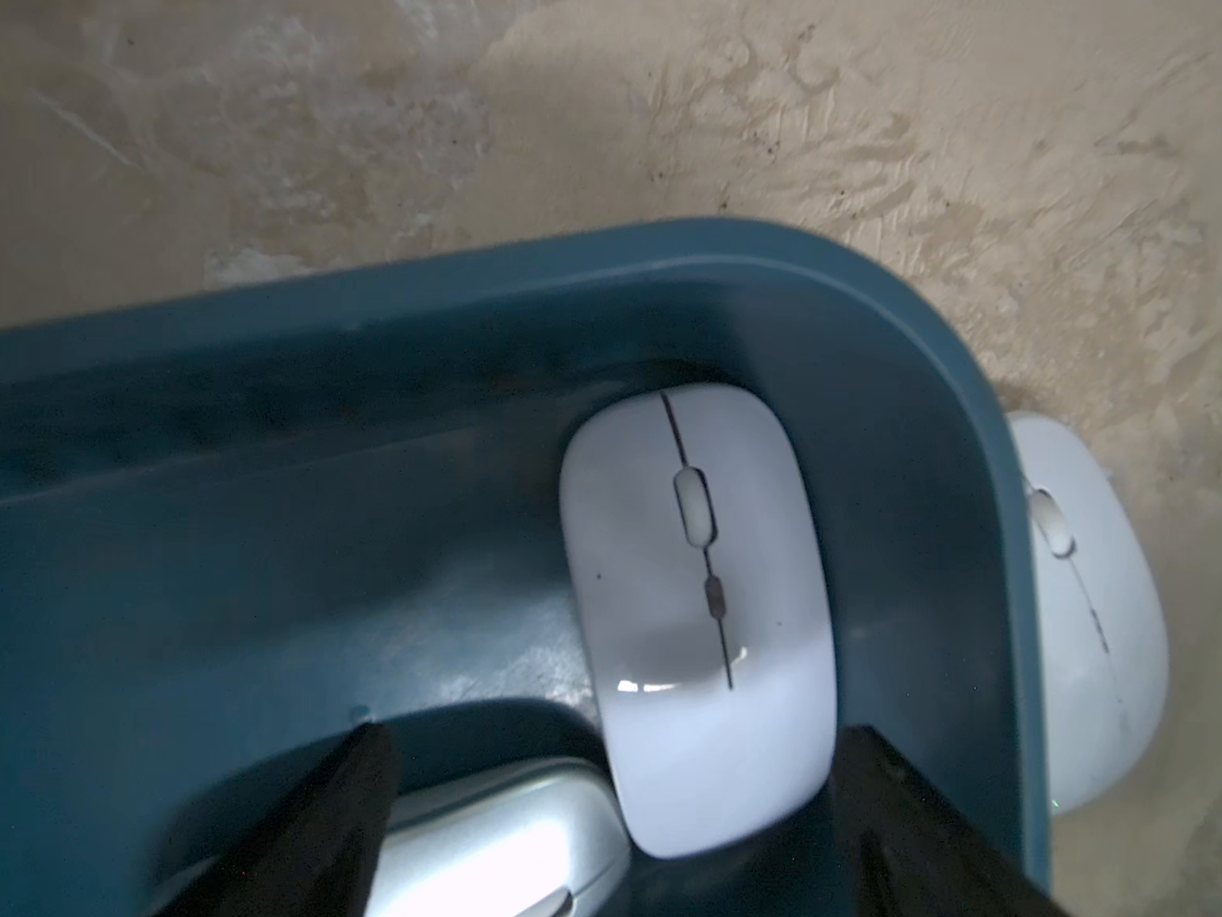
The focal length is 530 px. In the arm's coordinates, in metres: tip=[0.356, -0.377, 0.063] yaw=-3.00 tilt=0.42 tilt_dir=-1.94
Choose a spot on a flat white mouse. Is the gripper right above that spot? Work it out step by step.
Flat white mouse: pixel (695, 595)
Going straight down, the gripper lands at: (604, 699)
Error right in the picture ≈ 0.019 m
Error up in the picture ≈ 0.020 m
Picture right, in the arm's axes = (cos(yaw), sin(yaw)) = (cos(-3.00), sin(-3.00)) = (-0.990, -0.141)
Picture up, in the arm's axes = (-sin(yaw), cos(yaw)) = (0.141, -0.990)
Move = error right × picture right + error up × picture up = 0.019 × (-0.990, -0.141) + 0.020 × (0.141, -0.990) = (-0.016, -0.022) m
New position = tip + move = (0.356, -0.377) + (-0.016, -0.022) = (0.340, -0.399) m
Length of the move = √((-0.016)² + (-0.022)²) = 0.027 m
Lined up (within 0.02 m)? 0.027 ≥ 0.02, so no
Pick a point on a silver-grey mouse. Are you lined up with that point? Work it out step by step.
Silver-grey mouse: pixel (501, 860)
Going straight down, the gripper lands at: (604, 699)
Error right in the picture ≈ -0.022 m
Error up in the picture ≈ -0.037 m
Picture right, in the arm's axes = (cos(yaw), sin(yaw)) = (cos(-3.00), sin(-3.00)) = (-0.990, -0.141)
Picture up, in the arm's axes = (-sin(yaw), cos(yaw)) = (0.141, -0.990)
Move = error right × picture right + error up × picture up = -0.022 × (-0.990, -0.141) + (-0.037) × (0.141, -0.990) = (0.017, 0.040) m
New position = tip + move = (0.356, -0.377) + (0.017, 0.040) = (0.373, -0.337) m
Length of the move = √(0.017² + 0.040²) = 0.043 m
Lined up (within 0.02 m)? 0.043 ≥ 0.02, so no
